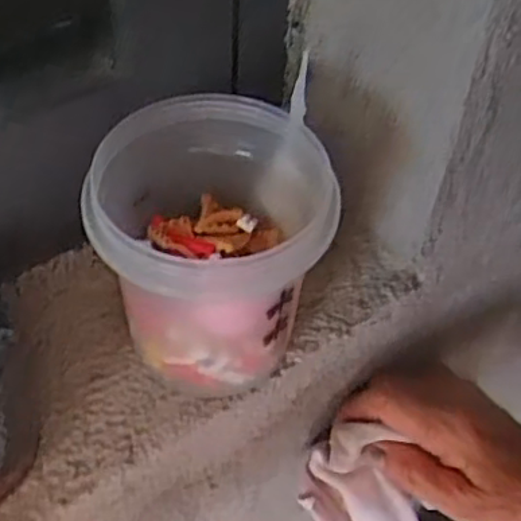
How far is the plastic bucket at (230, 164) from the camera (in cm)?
33.1
